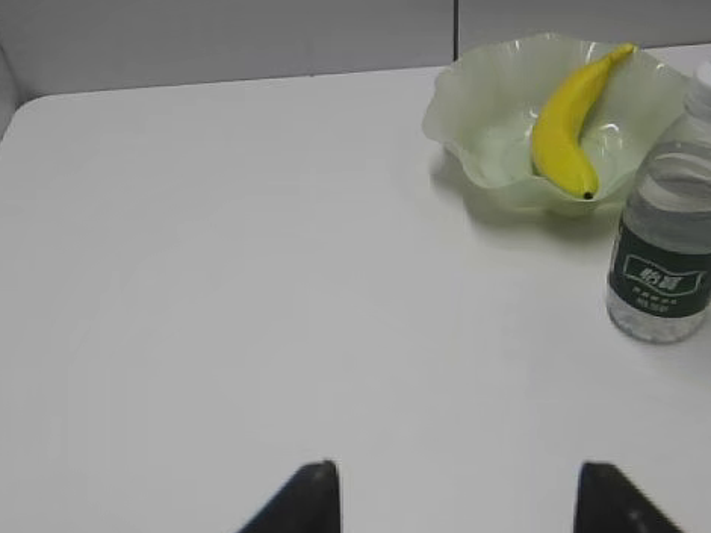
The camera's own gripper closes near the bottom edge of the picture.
How far away along the pointing direction is the bottle at pixel column 679, row 238 from the gripper fingertips?
=> 29.1 cm
Checking alignment with the bottle at pixel column 679, row 238: does the arm go left or right?
=> Right
